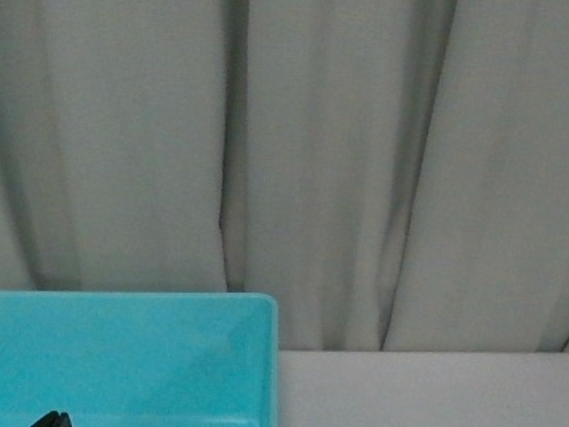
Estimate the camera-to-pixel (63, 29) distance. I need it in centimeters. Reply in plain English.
I'd say 38.6 centimeters.

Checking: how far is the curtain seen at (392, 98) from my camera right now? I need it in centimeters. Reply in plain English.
Looks like 42.1 centimeters.

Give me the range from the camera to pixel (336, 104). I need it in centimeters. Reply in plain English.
About 42.0 centimeters from the camera.

